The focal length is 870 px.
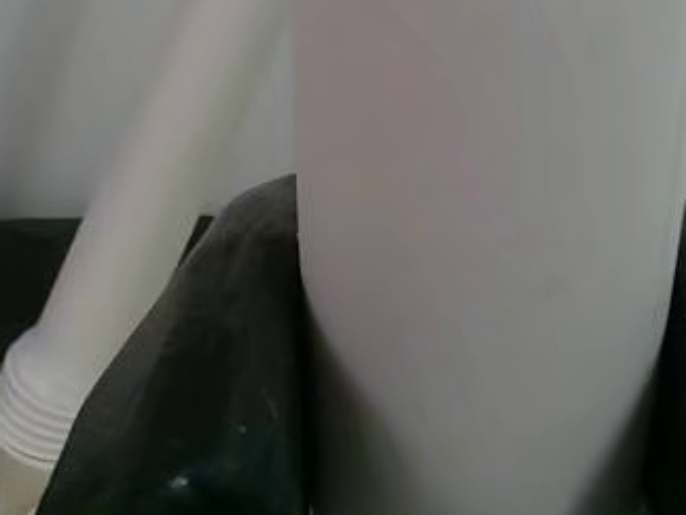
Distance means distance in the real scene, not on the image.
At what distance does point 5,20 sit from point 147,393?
1.428ft

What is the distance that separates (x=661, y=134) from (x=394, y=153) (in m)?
0.020

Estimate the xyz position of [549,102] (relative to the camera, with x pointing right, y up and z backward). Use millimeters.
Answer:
(14, 11, -57)

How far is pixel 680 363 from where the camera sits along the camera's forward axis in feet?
0.217

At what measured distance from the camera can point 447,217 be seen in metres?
0.061

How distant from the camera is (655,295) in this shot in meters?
0.066

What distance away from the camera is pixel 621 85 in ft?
0.191

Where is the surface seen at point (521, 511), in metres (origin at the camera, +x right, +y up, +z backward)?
(0.014, -0.020, -0.069)

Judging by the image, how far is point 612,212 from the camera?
6.1 centimetres

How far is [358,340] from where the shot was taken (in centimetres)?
6.8

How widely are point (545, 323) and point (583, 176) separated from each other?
0.43 inches

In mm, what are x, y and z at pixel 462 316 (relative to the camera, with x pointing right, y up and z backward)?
(9, -4, -63)

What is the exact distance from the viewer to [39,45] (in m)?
0.456

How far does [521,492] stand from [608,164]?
0.027m

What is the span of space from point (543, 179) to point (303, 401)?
0.030m

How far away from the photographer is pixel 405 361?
6.6cm

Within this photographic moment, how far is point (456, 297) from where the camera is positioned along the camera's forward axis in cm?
6.2
